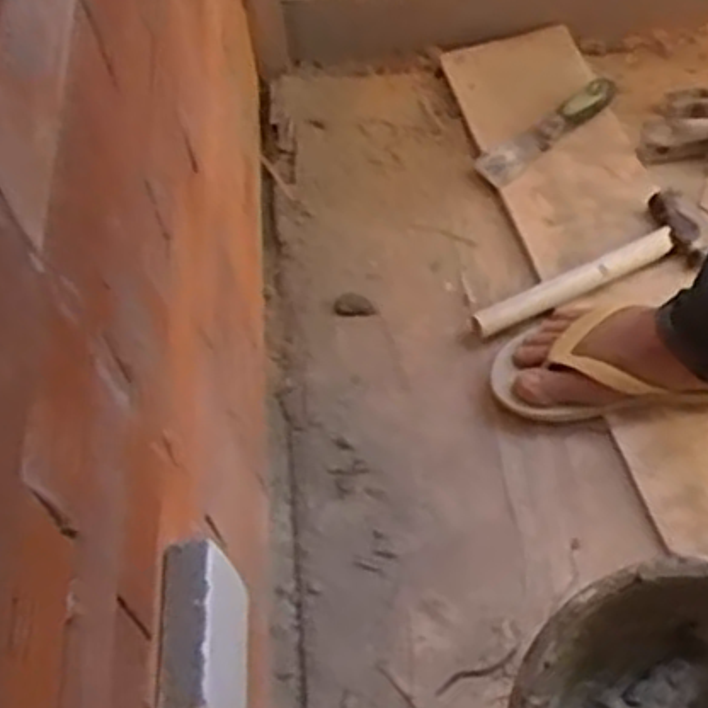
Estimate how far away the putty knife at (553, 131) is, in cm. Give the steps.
Edge pixels: (480, 176), (616, 85)
Actual size parallel to the image plane ≈ 18.1 cm
Size in the image = √((616 − 480)² + (176 − 85)²) = 164 px
Focal length ≈ 1040 px
Depth = focal length × actual size / size in the image = 1040 × 18.1 / 164 = 114.8 cm
